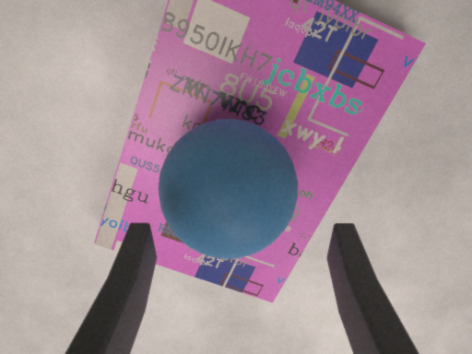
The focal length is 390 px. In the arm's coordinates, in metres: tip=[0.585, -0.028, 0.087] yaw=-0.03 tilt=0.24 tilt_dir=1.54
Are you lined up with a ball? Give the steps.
Ball: at (228, 189)
Where the gripper would land: (241, 224)
Gap right in the image ≈ -0.005 m
Gap up in the image ≈ 0.014 m
Image right, in the arm's axes = (cos(yaw), sin(yaw)) = (cos(-0.03), sin(-0.03)) = (1.000, -0.030)
Image up, in the arm's axes = (-sin(yaw), cos(yaw)) = (0.030, 1.000)
Move = gap right * image right + gap up * image up = -0.005 * (1.000, -0.030) + 0.014 * (0.030, 1.000) = (-0.005, 0.014) m
Target = tip + move = (0.585, -0.028) + (-0.005, 0.014) = (0.580, -0.014) m
Length of the move = sqrt((-0.005)^2 + 0.014^2) = 0.015 m
Lined up (within 0.02 m)? 0.015 < 0.02, so yes
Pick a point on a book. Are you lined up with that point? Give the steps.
Book: at (273, 85)
Where the gripper would land: (241, 224)
Gap right in the image ≈ 0.017 m
Gap up in the image ≈ 0.043 m
Image right, in the arm's axes = (cos(yaw), sin(yaw)) = (cos(-0.03), sin(-0.03)) = (1.000, -0.030)
Image up, in the arm's axes = (-sin(yaw), cos(yaw)) = (0.030, 1.000)
Move = gap right * image right + gap up * image up = 0.017 * (1.000, -0.030) + 0.043 * (0.030, 1.000) = (0.018, 0.042) m
Target = tip + move = (0.585, -0.028) + (0.018, 0.042) = (0.603, 0.014) m
Length of the move = sqrt(0.018^2 + 0.042^2) = 0.046 m
Lined up (within 0.02 m)? 0.046 >= 0.02, so no
